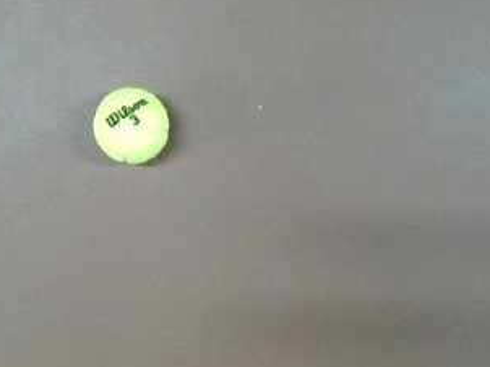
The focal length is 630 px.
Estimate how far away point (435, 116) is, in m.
0.605
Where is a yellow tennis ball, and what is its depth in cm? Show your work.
Pixel: (130, 122)
Edge pixels: (93, 125), (169, 125)
Span in pixels = 169 - 93 = 76 px
True span ≈ 6.8 cm
Distance from the camera = focal length · true span / span in pixels = 630 · 6.8 / 76 = 56.4 cm
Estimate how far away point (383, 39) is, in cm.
59.4
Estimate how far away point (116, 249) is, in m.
0.631
